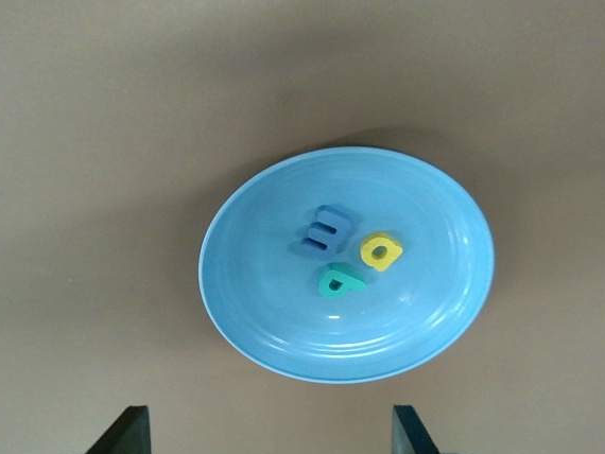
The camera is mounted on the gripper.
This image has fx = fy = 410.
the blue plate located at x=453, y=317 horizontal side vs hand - Right.
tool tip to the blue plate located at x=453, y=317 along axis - 138 millimetres.
